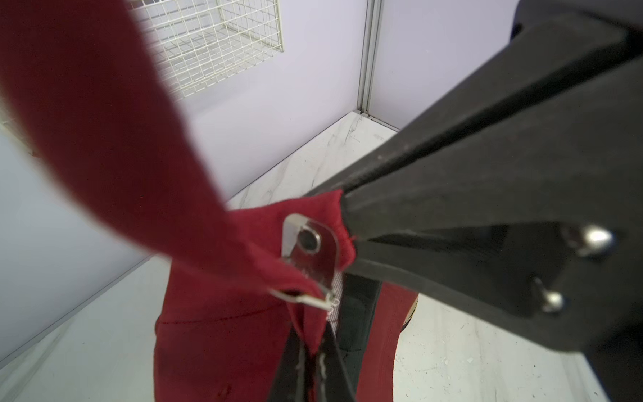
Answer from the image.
sensor-to-spot at pixel (467, 17) distance = 52.6 cm.
shallower of the spot at pixel (89, 393) and the spot at pixel (526, 298) = The spot at pixel (526, 298).
the spot at pixel (466, 357) distance from viewpoint = 37.4 cm.
the spot at pixel (343, 349) depth estimate = 11.3 cm.
more distant: the spot at pixel (169, 10) or the spot at pixel (479, 47) = The spot at pixel (479, 47).
